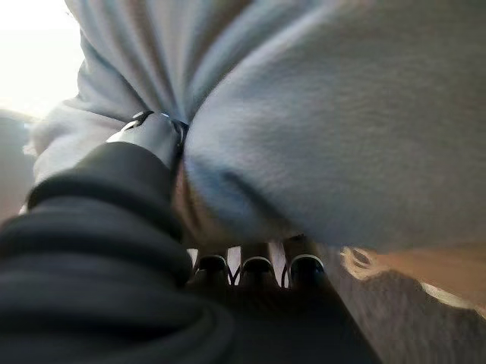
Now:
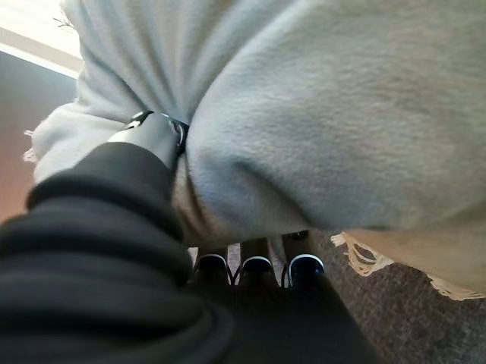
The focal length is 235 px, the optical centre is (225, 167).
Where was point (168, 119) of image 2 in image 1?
moved
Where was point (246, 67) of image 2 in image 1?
moved
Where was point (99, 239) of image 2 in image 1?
on the gripper
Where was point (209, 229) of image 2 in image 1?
on the gripper
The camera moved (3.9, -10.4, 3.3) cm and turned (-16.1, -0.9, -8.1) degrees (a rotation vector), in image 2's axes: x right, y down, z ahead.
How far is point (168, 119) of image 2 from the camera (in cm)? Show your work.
Same point in image 1: it moved, so can't triangulate
Depth ≈ 9.4 cm
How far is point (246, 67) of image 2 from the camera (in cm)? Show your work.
Same point in image 1: it moved, so can't triangulate
Depth ≈ 7.0 cm
